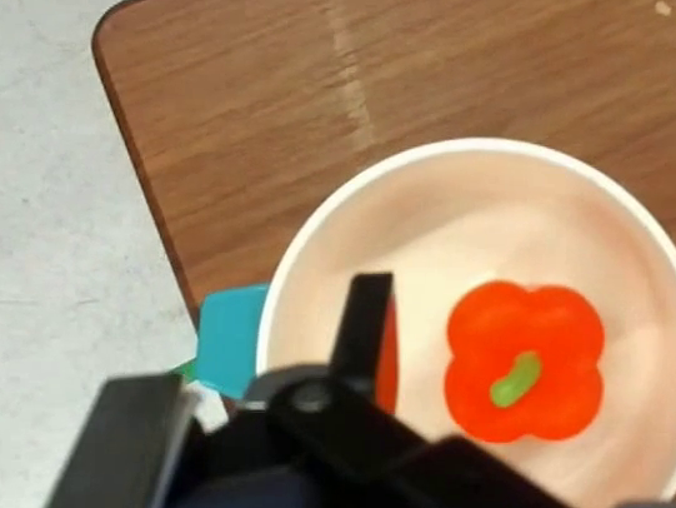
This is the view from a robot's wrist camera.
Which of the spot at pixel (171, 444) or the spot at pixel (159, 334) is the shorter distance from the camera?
The spot at pixel (171, 444) is the nearer one.

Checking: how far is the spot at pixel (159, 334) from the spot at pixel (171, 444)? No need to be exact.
Best guess: 982 mm.

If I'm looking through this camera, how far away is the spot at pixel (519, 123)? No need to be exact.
Its depth is about 299 mm.

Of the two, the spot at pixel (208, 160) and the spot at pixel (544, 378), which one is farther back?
The spot at pixel (208, 160) is further.

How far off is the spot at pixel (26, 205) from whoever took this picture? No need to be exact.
Somewhere near 1099 mm.

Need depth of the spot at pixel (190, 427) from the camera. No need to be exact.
Estimated at 115 mm.

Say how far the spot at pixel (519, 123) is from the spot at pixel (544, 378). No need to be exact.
I'd say 95 mm.

